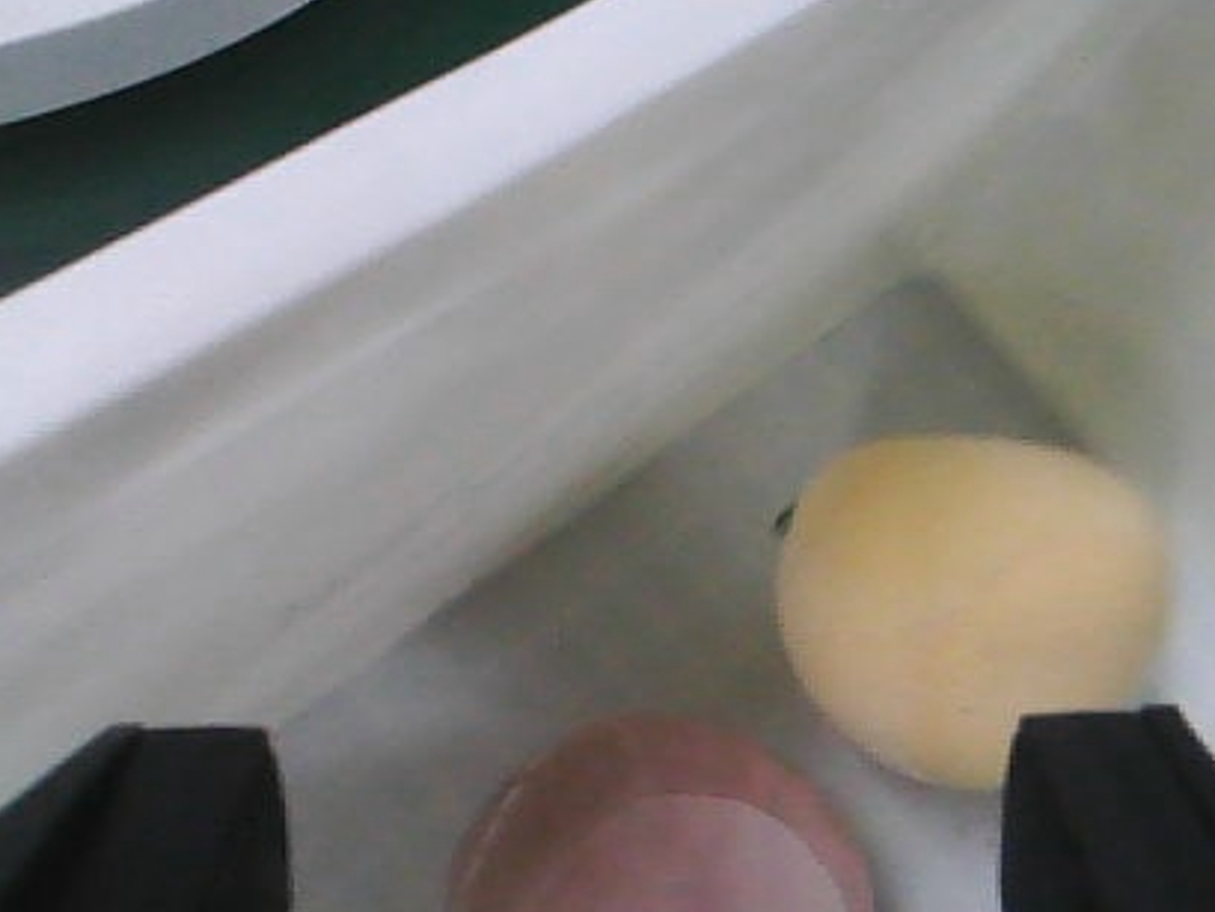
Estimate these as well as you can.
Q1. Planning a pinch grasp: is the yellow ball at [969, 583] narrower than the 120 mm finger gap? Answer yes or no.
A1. Yes.

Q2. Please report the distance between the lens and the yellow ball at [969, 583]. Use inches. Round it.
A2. About 12 in.

